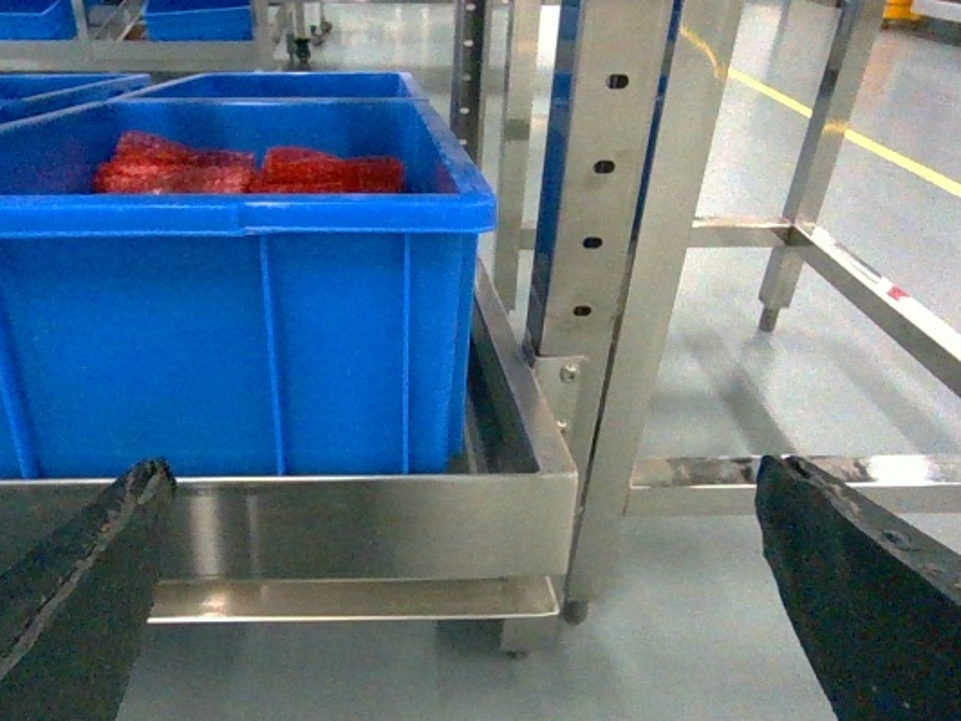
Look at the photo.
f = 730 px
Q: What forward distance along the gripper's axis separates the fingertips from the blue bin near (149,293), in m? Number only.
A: 0.226
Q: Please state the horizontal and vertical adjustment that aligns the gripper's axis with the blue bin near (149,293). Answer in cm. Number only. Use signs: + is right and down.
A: [-12.9, 8.9]
